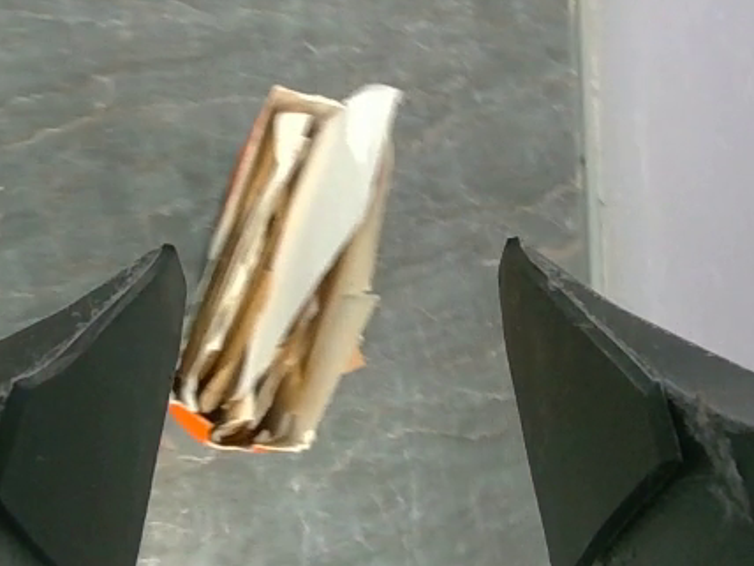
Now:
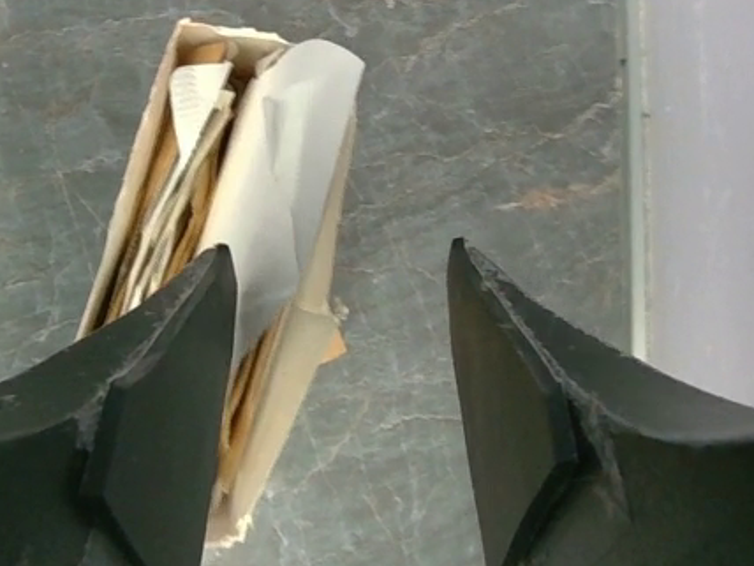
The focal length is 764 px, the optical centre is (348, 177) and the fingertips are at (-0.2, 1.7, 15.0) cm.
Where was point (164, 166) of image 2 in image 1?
[259, 184]
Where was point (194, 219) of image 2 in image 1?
[277, 224]
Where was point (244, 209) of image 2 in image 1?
[313, 219]
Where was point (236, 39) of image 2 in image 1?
[309, 103]
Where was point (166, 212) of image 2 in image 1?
[260, 216]
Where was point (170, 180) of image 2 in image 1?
[266, 191]
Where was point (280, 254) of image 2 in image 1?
[340, 245]
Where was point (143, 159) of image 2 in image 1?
[246, 175]
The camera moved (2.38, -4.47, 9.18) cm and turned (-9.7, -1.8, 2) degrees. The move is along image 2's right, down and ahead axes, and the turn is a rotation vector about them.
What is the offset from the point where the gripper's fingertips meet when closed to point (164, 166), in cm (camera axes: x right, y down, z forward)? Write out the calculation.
Match in image 1: (259, 184)
Lens distortion: small
With the camera's turn undone = (259, 184) rotated by (9.7, 1.8, -2) degrees = (280, 57)
Parallax in x = 280 − 164 = 116 px
Pixels from centre = 280 − 348 = -68 px
Depth = (focal length × move right − pixels from centre × move ahead) ÷ parallax = (764 × 2.38 − (-68) × 9.18) ÷ 116 = (1818.32 − (-624.24)) ÷ 116 = 2442.56 ÷ 116 = 21.1 cm
Right of the camera = (x − centre x) × depth ÷ focal length = (164 − 348) × 21.1 ÷ 764 = -5.1 cm
Down from the camera = (y − centre y) × depth ÷ focal length = (166 − 177) × 21.1 ÷ 764 = -0.3 cm
From the fingertips = (right, down, depth) − fingertips = (-5.1, -0.3, 21.1) − (-0.2, 1.7, 15.0) = (-4.9, -2.0, 6.1) cm
If I closed now, would that point be between the fingertips? no
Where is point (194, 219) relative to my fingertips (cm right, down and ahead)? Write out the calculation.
Match in image 1: (277, 224)
Lens distortion: small
With the camera's turn undone = (277, 224) rotated by (9.7, 1.8, -2) degrees = (300, 96)
Parallax in y = 96 − 219 = -123 px
Pixels from centre = 96 − 177 = -81 px
Depth = (focal length × move down − pixels from centre × move ahead) ÷ parallax = (764 × (-4.47) − (-81) × 9.18) ÷ (-123) = (-3415.08 − (-743.58)) ÷ (-123) = -2671.5 ÷ (-123) = 21.7 cm
Right of the camera = (x − centre x) × depth ÷ focal length = (194 − 348) × 21.7 ÷ 764 = -4.4 cm
Down from the camera = (y − centre y) × depth ÷ focal length = (219 − 177) × 21.7 ÷ 764 = 1.2 cm
From the fingertips = (right, down, depth) − fingertips = (-4.4, 1.2, 21.7) − (-0.2, 1.7, 15.0) = (-4.2, -0.5, 6.7) cm
If I closed now, would that point be between the fingertips? no
